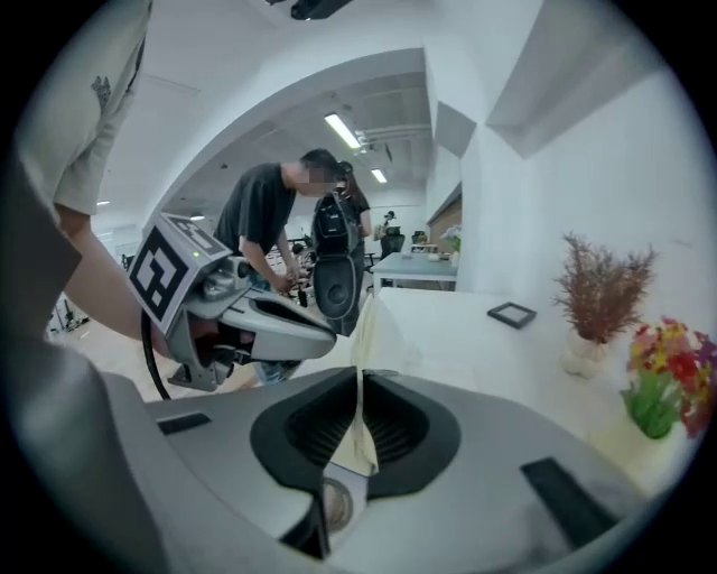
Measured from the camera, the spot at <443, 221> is 270.4 centimeters away.
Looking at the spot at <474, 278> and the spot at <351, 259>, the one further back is the spot at <351, 259>.
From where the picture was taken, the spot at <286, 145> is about 270.9 centimeters away.
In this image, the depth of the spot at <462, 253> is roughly 90.3 centimeters.
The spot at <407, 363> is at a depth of 30.6 centimeters.
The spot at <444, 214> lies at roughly 255.8 centimeters from the camera.
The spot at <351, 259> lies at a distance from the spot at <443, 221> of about 237.3 centimeters.
